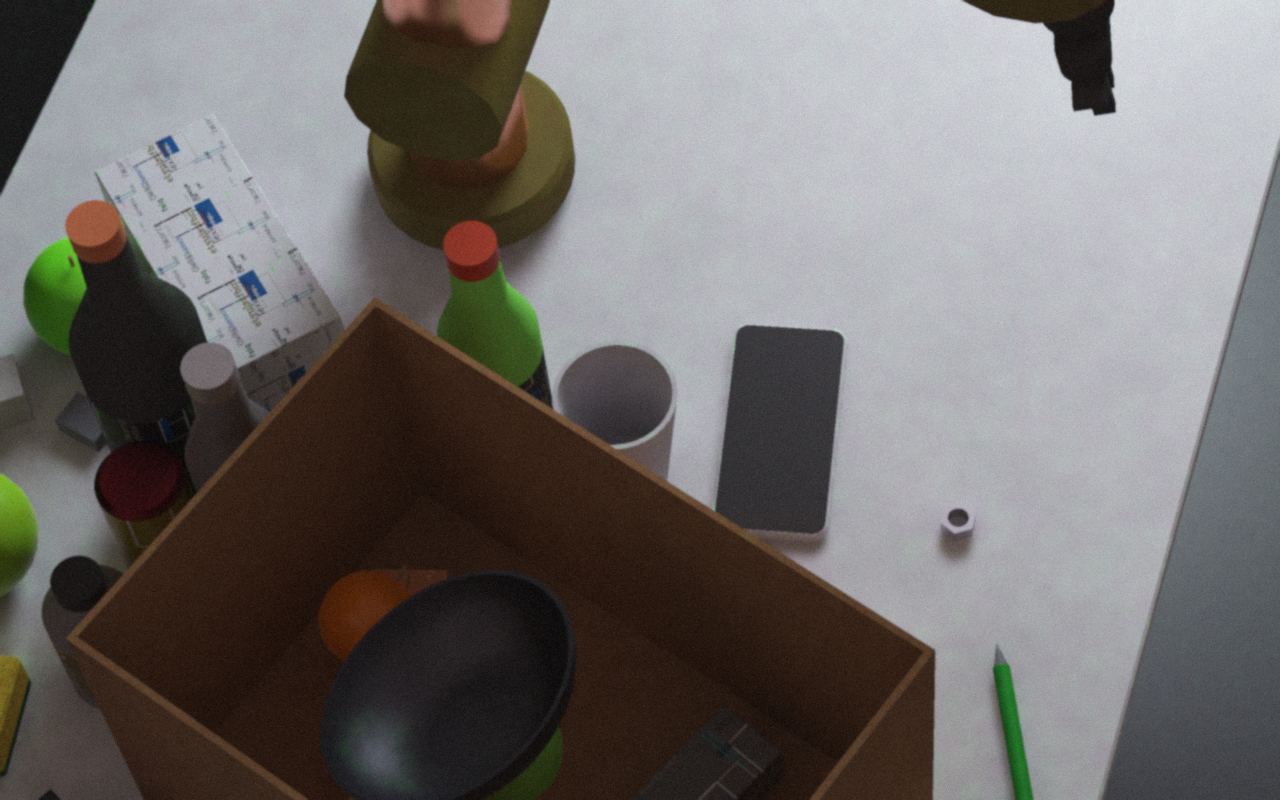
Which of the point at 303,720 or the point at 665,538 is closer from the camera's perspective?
the point at 665,538

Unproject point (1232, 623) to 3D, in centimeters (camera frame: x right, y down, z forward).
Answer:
(48.0, 18.1, 273.5)

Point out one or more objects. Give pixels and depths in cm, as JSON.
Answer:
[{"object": "box", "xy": [224, 254], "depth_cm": 210.0}, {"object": "nut", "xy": [961, 512], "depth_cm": 203.9}]

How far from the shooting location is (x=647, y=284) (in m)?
2.143

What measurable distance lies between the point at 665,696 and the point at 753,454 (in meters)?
0.168

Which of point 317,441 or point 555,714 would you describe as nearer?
point 555,714

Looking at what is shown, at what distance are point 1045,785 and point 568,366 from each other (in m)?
0.372

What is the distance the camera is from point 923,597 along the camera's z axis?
2.018 m

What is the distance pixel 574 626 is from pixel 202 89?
0.479 m

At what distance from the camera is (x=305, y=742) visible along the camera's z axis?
6.543 feet

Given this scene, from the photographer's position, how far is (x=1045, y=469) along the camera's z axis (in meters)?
2.056

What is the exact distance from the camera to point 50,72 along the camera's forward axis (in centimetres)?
252.7

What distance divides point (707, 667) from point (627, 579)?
7.5 centimetres

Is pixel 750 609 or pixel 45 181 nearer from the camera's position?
pixel 750 609

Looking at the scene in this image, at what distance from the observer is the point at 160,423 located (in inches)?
76.56

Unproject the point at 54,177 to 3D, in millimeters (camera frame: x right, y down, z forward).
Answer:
(-384, -146, 2216)

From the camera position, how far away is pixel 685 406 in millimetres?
2096

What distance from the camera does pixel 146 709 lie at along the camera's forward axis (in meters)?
1.799
